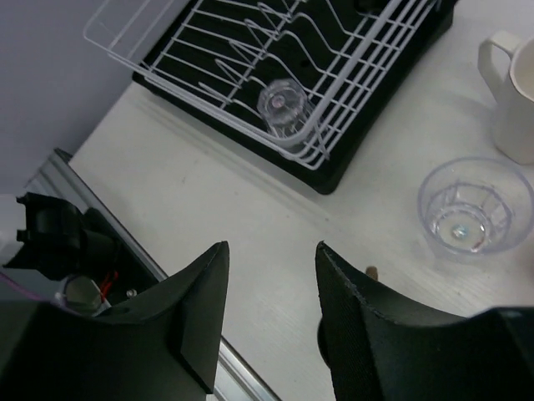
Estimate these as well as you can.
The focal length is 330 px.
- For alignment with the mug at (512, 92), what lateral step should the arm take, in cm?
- Roughly 19.3 centimeters right for the mug at (512, 92).
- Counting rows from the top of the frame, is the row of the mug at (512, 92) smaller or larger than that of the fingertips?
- The row number is smaller for the mug at (512, 92).
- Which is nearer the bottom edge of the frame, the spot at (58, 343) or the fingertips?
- The spot at (58, 343) is closer to the bottom edge than the fingertips.
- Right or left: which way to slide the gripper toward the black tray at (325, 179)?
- For the black tray at (325, 179), it's right.
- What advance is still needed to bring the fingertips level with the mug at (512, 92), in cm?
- I'd say 15.5 centimeters.
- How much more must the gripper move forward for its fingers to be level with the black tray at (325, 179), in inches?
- It's 6.6 inches.
